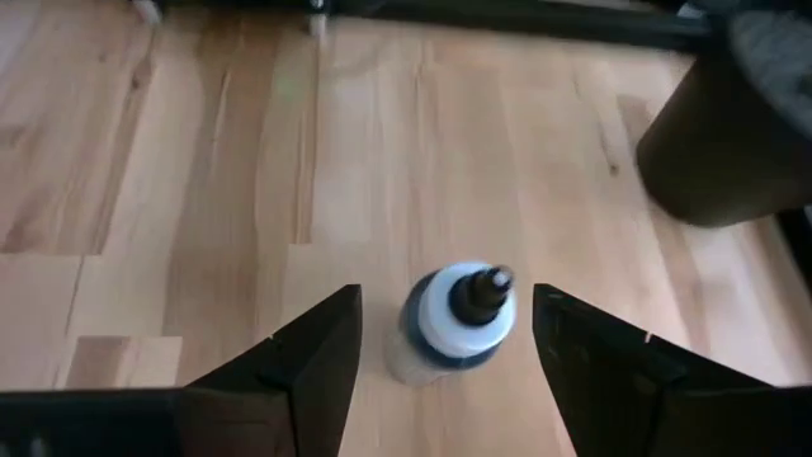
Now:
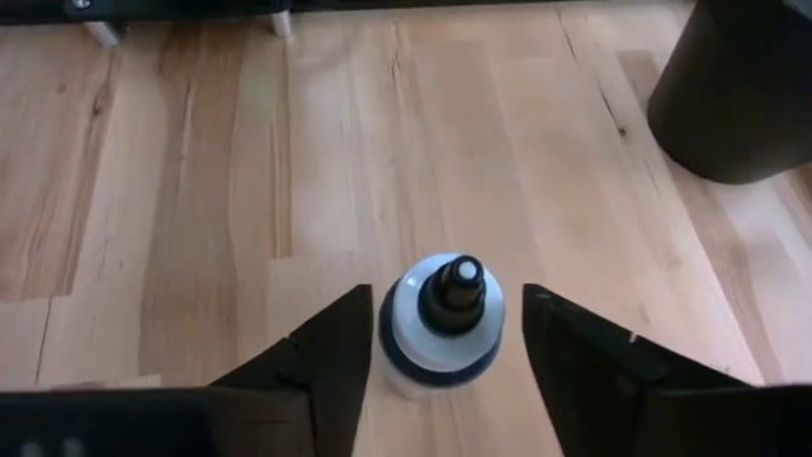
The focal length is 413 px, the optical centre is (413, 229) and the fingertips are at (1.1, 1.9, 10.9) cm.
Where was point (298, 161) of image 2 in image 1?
[322, 156]
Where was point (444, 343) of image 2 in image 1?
[464, 333]
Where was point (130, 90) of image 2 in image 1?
[169, 69]
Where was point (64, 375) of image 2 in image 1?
[92, 329]
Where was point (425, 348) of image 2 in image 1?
[448, 335]
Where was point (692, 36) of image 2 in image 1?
[684, 92]
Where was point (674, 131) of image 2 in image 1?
[658, 174]
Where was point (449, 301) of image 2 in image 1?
[479, 300]
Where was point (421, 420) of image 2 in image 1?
[413, 402]
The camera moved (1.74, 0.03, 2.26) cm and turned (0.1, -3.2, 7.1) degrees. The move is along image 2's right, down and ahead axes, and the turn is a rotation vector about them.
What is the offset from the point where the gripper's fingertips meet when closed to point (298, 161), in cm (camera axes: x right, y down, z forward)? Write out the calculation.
In image 1: (322, 156)
Lens distortion: small
Without the rotation = (322, 156) rotated by (-0.1, 3.2, -7.1) degrees = (338, 168)
Shift in x = 338 − 298 = 40 px
Pixels from centre = 338 − 413 = -75 px
Depth = (focal length × move right − pixels from centre × move ahead) ÷ shift = (413 × 1.74 − (-75) × 2.26) ÷ 40 = (718.62 − (-169.5)) ÷ 40 = 888.12 ÷ 40 = 22.2 cm
Right of the camera = (x − centre x) × depth ÷ focal length = (298 − 413) × 22.2 ÷ 413 = -6.2 cm
Down from the camera = (y − centre y) × depth ÷ focal length = (161 − 229) × 22.2 ÷ 413 = -3.7 cm
Offset = (right, down, depth) − fingertips = (-6.2, -3.7, 22.2) − (1.1, 1.9, 10.9) = (-7.3, -5.6, 11.3) cm
Between the fingers? no
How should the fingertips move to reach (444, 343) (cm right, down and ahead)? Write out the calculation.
In image 1: (464, 333)
Lens distortion: small
Without the rotation = (464, 333) rotated by (-0.1, 3.2, -7.1) degrees = (500, 326)
Shift in x = 500 − 444 = 56 px
Pixels from centre = 500 − 413 = 87 px
Depth = (focal length × move right − pixels from centre × move ahead) ÷ shift = (413 × 1.74 − 87 × 2.26) ÷ 56 = (718.62 − 196.62) ÷ 56 = 522 ÷ 56 = 9.3 cm
Right of the camera = (x − centre x) × depth ÷ focal length = (444 − 413) × 9.3 ÷ 413 = 0.7 cm
Down from the camera = (y − centre y) × depth ÷ focal length = (343 − 229) × 9.3 ÷ 413 = 2.6 cm
Offset = (right, down, depth) − fingertips = (0.7, 2.6, 9.3) − (1.1, 1.9, 10.9) = (-0.4, 0.7, -1.6) cm
Between the fingers? yes
